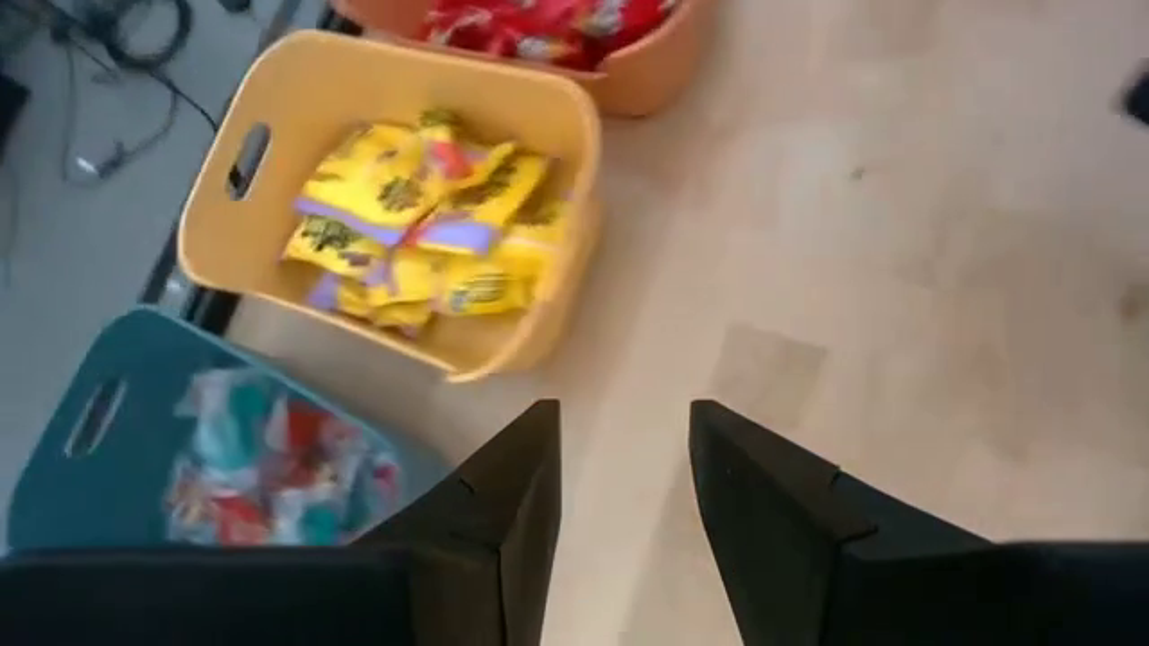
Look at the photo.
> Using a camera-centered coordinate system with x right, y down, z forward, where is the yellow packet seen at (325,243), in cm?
[-14.4, -4.9, 33.0]
